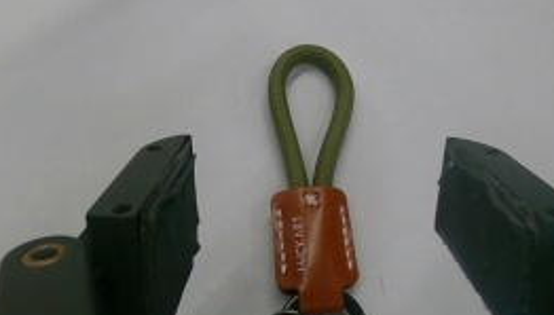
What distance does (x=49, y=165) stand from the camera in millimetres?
164

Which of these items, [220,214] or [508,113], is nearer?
[220,214]

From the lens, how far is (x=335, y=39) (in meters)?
0.20

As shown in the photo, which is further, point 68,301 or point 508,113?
point 508,113

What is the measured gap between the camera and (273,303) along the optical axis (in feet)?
0.48

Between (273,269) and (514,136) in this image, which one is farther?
(514,136)

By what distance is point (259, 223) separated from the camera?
6.21 inches

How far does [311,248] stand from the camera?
0.470ft

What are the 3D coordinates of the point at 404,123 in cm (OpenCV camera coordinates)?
(5.0, -1.3, 17.9)

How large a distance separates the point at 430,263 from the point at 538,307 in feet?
0.26

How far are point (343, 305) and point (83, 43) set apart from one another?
14.4 centimetres

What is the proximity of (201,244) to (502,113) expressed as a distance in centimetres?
12.9

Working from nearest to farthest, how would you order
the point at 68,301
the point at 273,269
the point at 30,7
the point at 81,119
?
the point at 68,301 < the point at 273,269 < the point at 81,119 < the point at 30,7

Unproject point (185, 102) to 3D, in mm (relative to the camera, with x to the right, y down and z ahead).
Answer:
(-35, -21, 179)

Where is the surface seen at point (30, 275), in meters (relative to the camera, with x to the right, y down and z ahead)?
(-0.037, 0.018, 0.068)

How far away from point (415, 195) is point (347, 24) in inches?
3.25

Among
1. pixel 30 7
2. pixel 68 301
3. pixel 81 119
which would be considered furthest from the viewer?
pixel 30 7

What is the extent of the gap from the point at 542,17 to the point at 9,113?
0.23 m

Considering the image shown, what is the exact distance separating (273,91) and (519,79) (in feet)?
0.34

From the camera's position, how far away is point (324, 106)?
0.595ft

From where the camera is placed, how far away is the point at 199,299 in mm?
145

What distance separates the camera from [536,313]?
3.01 inches

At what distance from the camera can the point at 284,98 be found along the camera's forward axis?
0.18 m
